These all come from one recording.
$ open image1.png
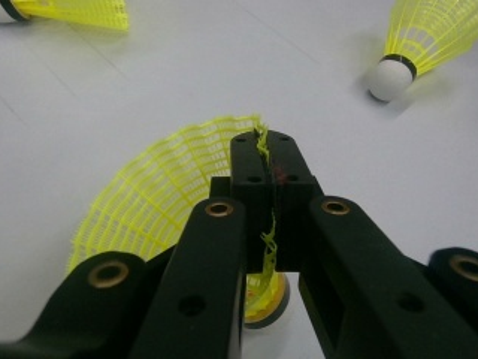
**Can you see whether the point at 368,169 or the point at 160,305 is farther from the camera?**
The point at 368,169

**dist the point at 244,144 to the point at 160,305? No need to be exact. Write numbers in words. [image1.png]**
Seven centimetres

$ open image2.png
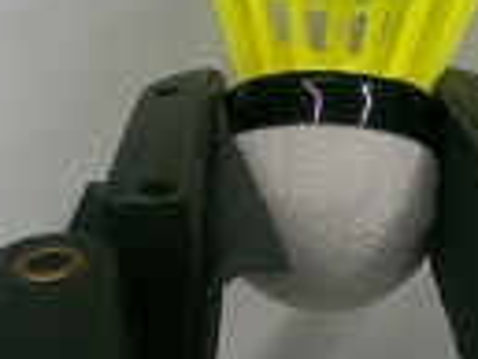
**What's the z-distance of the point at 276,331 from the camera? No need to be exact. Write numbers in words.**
Thirteen centimetres

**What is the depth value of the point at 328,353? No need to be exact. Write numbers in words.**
Thirteen centimetres

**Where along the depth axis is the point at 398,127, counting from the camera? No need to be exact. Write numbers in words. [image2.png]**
Nine centimetres

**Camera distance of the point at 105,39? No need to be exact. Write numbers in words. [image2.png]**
Sixteen centimetres

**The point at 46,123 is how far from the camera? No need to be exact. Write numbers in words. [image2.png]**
Fifteen centimetres

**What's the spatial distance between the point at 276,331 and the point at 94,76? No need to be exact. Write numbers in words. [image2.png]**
Six centimetres

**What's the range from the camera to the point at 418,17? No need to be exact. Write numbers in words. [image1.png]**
Twenty-one centimetres

